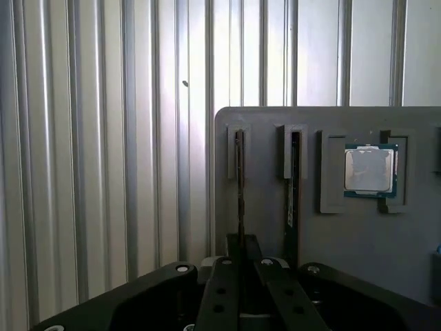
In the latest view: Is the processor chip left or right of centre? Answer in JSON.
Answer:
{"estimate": "right"}
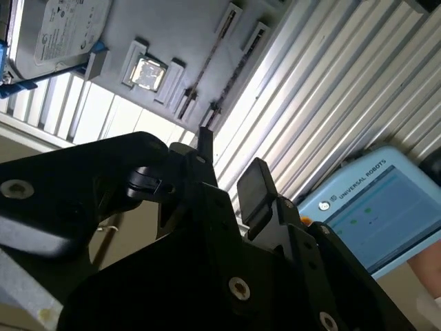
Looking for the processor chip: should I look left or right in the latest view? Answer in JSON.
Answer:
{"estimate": "left"}
